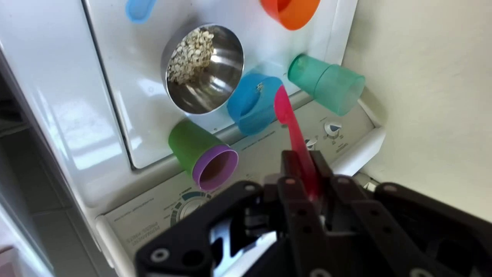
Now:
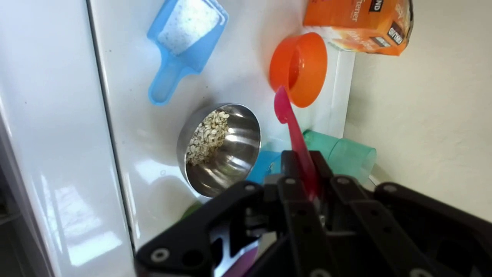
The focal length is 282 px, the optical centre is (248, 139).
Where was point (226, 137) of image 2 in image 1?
[211, 57]
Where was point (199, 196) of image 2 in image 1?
[185, 113]
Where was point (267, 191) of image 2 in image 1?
on the gripper
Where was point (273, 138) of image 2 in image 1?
[264, 60]
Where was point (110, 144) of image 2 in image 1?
[97, 59]
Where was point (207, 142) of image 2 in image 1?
[191, 61]
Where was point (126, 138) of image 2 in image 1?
[111, 54]
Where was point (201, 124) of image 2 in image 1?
[185, 44]
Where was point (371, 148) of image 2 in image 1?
[360, 75]
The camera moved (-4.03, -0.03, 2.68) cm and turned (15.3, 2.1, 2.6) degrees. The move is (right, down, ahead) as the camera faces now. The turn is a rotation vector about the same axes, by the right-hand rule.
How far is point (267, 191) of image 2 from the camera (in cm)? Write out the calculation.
In image 1: it moves with the camera, so can't triangulate
Estimated depth ~ 12.7 cm
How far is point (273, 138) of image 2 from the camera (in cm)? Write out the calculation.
In image 1: (264, 60)
Lens distortion: small
With the camera's turn undone = (264, 60) rotated by (-15.3, -2.1, -2.6) degrees = (251, 137)
Shift in x = 251 - 273 = -22 px
Pixels from centre = 251 - 248 = 3 px
Depth = (focal length * move right - pixels from centre * move ahead) / shift = (282 * (-4.03) - 3 * 2.68) / (-22) = (-1136.46 - 8.04) / (-22) = -1144.5 / (-22) = 52.0 cm
